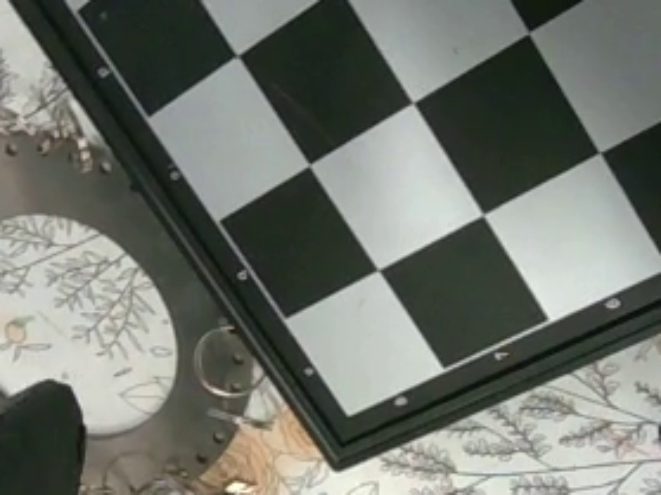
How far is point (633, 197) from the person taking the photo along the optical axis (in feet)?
0.860

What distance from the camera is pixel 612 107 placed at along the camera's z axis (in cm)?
25.6

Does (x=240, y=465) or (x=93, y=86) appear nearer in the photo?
(x=93, y=86)

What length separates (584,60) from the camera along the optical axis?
9.99 inches

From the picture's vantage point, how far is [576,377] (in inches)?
12.15

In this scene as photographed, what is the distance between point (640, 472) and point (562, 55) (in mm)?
137

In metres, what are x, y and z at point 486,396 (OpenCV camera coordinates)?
(0.046, 0.043, 0.296)

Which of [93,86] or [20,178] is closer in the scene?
[93,86]

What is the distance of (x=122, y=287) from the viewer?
0.349 meters

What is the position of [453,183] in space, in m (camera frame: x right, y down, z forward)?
(0.034, -0.017, 0.276)

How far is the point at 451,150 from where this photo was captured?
10.74 inches

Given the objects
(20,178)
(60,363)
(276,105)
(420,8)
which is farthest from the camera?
(60,363)

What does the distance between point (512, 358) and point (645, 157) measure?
0.069 metres

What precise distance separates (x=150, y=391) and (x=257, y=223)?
9.4 cm

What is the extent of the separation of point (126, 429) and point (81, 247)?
0.229 feet

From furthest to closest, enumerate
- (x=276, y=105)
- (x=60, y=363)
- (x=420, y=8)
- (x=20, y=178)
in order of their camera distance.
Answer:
(x=60, y=363) → (x=20, y=178) → (x=276, y=105) → (x=420, y=8)

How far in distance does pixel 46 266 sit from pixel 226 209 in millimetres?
88

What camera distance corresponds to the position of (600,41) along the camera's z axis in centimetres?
25.1

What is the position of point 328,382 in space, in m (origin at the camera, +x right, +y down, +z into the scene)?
(0.000, 0.041, 0.313)

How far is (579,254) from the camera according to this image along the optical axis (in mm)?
273

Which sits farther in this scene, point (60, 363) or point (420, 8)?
point (60, 363)

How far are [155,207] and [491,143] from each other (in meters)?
0.104

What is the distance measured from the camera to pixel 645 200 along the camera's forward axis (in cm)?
26.2
